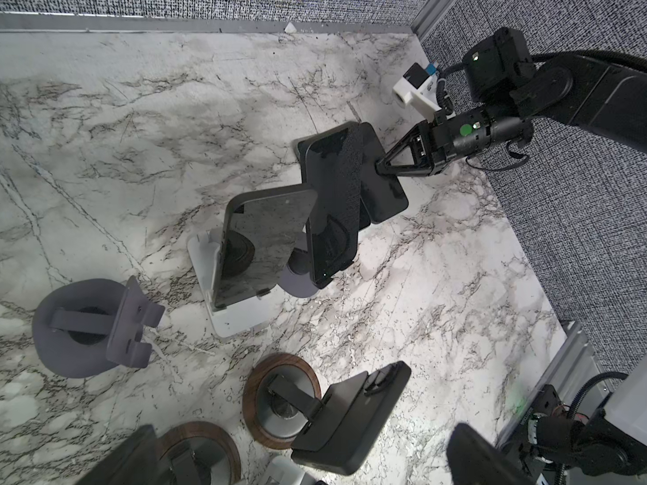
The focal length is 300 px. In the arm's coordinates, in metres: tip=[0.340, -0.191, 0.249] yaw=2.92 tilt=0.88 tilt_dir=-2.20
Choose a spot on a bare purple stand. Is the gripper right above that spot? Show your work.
Bare purple stand: at (93, 317)
Spot straight below the gripper: (195, 398)
Gap right in the picture ≈ -0.095 m
Gap up in the picture ≈ 0.066 m
Picture right, in the arm's axes = (cos(yaw), sin(yaw)) = (cos(2.92), sin(2.92)) = (-0.976, 0.220)
Picture up, in the arm's axes = (-sin(yaw), cos(yaw)) = (-0.220, -0.976)
Move = gap right × picture right + gap up × picture up = -0.095 × (-0.976, 0.220) + 0.066 × (-0.220, -0.976) = (0.078, -0.085) m
Target = tip + move = (0.340, -0.191) + (0.078, -0.085) = (0.418, -0.276) m
Length of the move = √(0.078² + (-0.085)²) = 0.115 m
Lined up (within 0.02 m)? 0.115 ≥ 0.02, so no
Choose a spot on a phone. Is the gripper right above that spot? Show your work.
Phone: at (264, 214)
Spot straight below the gripper: (195, 398)
Gap right in the picture ≈ 0.015 m
Gap up in the picture ≈ 0.121 m
Picture right, in the arm's axes = (cos(yaw), sin(yaw)) = (cos(2.92), sin(2.92)) = (-0.976, 0.220)
Picture up, in the arm's axes = (-sin(yaw), cos(yaw)) = (-0.220, -0.976)
Move = gap right × picture right + gap up × picture up = 0.015 × (-0.976, 0.220) + 0.121 × (-0.220, -0.976) = (-0.041, -0.115) m
Target = tip + move = (0.340, -0.191) + (-0.041, -0.115) = (0.299, -0.306) m
Length of the move = √((-0.041)² + (-0.115)²) = 0.122 m
Lined up (within 0.02 m)? 0.122 ≥ 0.02, so no
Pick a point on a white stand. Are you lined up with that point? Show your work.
White stand: at (237, 317)
Spot straight below the gripper: (195, 398)
Gap right in the picture ≈ 0.036 m
Gap up in the picture ≈ 0.078 m
Picture right, in the arm's axes = (cos(yaw), sin(yaw)) = (cos(2.92), sin(2.92)) = (-0.976, 0.220)
Picture up, in the arm's axes = (-sin(yaw), cos(yaw)) = (-0.220, -0.976)
Move = gap right × picture right + gap up × picture up = 0.036 × (-0.976, 0.220) + 0.078 × (-0.220, -0.976) = (-0.052, -0.068) m
Target = tip + move = (0.340, -0.191) + (-0.052, -0.068) = (0.288, -0.259) m
Length of the move = √((-0.052)² + (-0.068)²) = 0.086 m
Lined up (within 0.02 m)? 0.086 ≥ 0.02, so no
